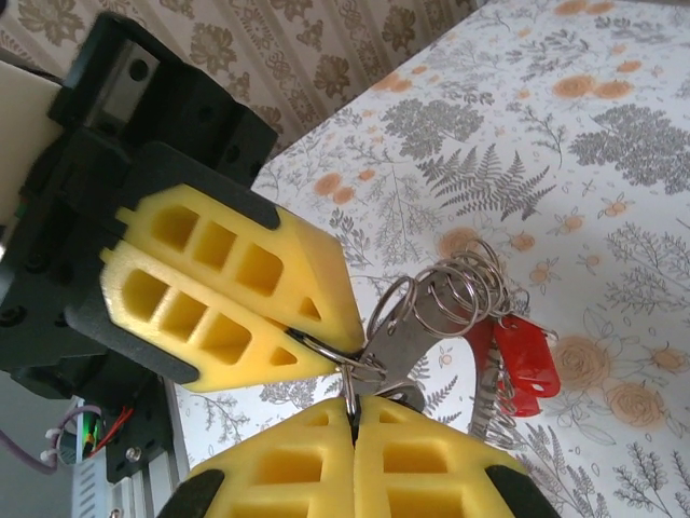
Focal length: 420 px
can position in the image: Not in the image.
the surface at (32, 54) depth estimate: 52.3 centimeters.
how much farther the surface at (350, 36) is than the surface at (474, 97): 15.7 centimeters.
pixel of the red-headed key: (519, 362)
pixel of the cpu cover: Not in view.
